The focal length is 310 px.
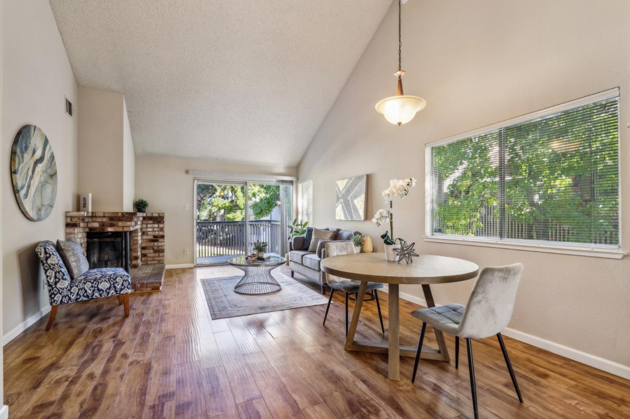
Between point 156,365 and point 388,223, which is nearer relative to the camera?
point 156,365

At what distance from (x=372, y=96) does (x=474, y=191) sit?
7.21ft

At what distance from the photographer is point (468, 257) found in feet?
10.4

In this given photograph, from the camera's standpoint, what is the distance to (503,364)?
2.27 m

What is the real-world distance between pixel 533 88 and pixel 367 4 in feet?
8.31

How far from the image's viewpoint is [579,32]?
90.7 inches

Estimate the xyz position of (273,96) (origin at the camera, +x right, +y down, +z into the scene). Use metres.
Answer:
(-0.71, -1.95, 5.31)

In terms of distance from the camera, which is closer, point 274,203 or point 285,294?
point 285,294

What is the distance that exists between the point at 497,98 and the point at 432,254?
1.75 metres

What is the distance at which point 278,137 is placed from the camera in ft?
21.0

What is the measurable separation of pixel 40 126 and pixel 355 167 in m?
3.94

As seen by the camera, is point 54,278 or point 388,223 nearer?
point 54,278

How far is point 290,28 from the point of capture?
4.22 meters

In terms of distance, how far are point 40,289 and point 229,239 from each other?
3918mm

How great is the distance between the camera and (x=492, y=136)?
2990 mm

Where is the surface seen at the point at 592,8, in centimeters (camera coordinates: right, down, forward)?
(200, -145, 223)

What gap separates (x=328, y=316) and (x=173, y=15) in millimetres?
4020

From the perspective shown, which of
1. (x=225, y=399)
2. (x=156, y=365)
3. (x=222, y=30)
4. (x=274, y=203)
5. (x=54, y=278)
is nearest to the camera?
(x=225, y=399)

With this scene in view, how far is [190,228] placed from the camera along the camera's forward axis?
6.53m

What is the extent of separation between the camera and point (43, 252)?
113 inches

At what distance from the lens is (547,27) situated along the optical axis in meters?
2.48

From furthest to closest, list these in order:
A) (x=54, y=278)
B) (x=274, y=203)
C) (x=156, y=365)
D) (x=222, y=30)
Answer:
(x=274, y=203), (x=222, y=30), (x=54, y=278), (x=156, y=365)

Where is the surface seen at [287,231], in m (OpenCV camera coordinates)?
(-0.66, 0.52, 7.35)
